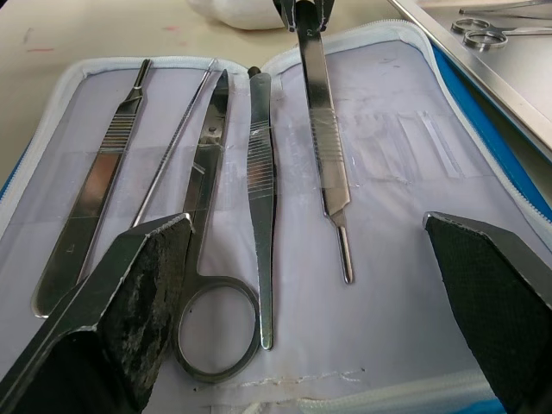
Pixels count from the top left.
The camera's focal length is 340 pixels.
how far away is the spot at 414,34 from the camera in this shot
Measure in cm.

about 16.3 centimetres

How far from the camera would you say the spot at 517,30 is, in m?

about 0.218 metres

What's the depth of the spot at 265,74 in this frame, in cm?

about 15.6 centimetres

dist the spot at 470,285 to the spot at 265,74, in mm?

about 122 millimetres

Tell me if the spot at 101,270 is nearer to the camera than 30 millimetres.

no

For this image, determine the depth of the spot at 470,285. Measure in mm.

about 75 millimetres

